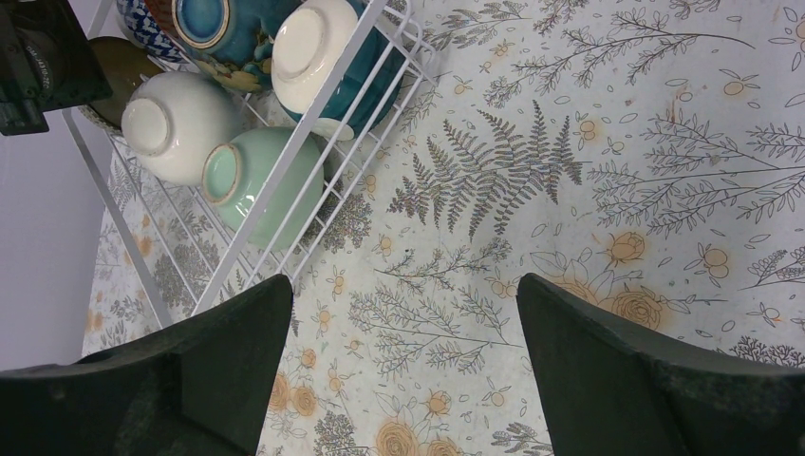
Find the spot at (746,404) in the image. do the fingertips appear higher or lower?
Higher
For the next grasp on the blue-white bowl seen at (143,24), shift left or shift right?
Left
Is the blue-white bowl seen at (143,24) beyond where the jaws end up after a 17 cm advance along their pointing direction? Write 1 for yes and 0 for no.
1
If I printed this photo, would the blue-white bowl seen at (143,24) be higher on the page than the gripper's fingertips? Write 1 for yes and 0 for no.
1
